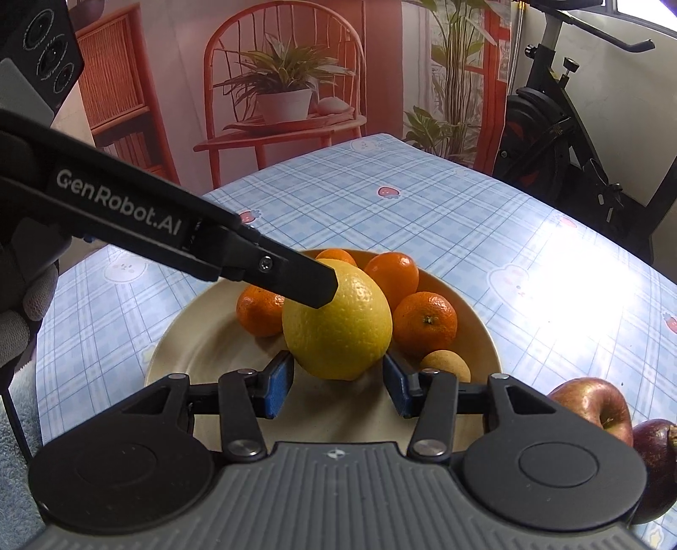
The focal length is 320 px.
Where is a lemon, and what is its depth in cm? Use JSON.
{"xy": [337, 340], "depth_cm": 12.5}
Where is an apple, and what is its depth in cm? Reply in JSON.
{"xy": [595, 400], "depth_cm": 9.8}
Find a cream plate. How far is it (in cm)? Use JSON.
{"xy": [205, 342], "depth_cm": 19.5}
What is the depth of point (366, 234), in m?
0.293
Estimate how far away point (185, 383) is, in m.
0.081
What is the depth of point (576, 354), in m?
0.173
